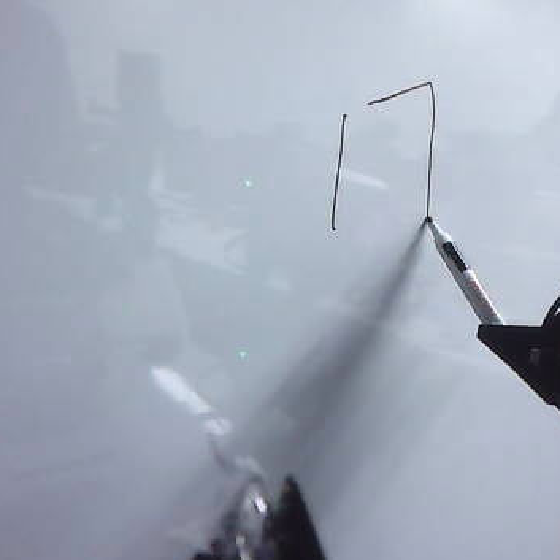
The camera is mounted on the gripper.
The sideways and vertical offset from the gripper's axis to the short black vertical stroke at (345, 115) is 0.01 m right and 0.11 m down.
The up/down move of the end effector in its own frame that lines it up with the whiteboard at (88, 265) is 0.15 m down.
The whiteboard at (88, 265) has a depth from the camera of 0.43 m.
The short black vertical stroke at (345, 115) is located 0.43 m from the end effector's fingertips.
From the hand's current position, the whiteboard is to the left.
